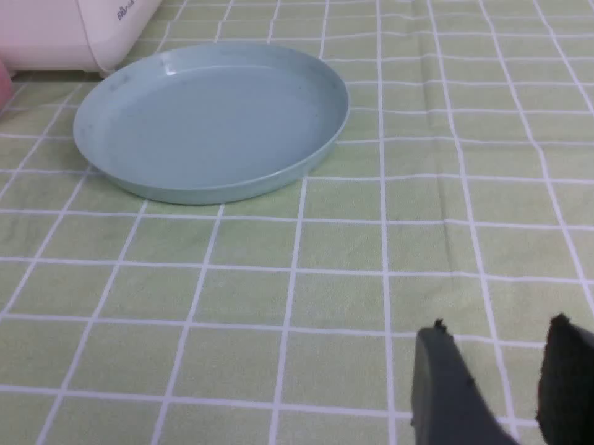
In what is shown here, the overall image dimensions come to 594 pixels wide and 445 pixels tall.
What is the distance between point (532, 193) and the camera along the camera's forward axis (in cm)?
32.9

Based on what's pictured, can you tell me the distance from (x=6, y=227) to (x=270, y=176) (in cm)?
16.1

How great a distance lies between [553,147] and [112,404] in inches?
11.71

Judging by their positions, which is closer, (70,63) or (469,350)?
(469,350)

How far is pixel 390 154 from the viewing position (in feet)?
1.20

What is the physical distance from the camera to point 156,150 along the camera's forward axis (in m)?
0.38

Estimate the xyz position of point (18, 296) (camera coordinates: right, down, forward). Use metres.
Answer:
(-0.146, 0.039, 0.290)

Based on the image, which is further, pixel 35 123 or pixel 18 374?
pixel 35 123

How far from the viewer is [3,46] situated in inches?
16.43

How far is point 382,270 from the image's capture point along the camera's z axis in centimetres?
29.1

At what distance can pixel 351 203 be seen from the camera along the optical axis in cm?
33.1

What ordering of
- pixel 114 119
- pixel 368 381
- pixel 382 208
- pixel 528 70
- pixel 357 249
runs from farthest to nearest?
pixel 528 70 > pixel 114 119 > pixel 382 208 > pixel 357 249 > pixel 368 381

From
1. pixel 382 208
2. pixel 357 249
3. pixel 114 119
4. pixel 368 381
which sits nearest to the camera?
pixel 368 381

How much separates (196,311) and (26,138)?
0.22 m

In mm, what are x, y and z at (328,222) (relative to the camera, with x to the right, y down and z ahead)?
(18, 0, 321)

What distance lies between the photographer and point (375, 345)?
0.26m

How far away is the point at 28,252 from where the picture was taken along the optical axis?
1.029 ft

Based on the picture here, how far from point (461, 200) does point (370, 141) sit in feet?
0.26

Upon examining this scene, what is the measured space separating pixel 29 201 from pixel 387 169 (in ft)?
0.74

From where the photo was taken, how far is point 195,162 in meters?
0.36

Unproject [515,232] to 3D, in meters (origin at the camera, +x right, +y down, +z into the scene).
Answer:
(0.117, 0.006, 0.307)

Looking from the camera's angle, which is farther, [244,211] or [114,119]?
[114,119]

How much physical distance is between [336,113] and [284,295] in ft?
0.52
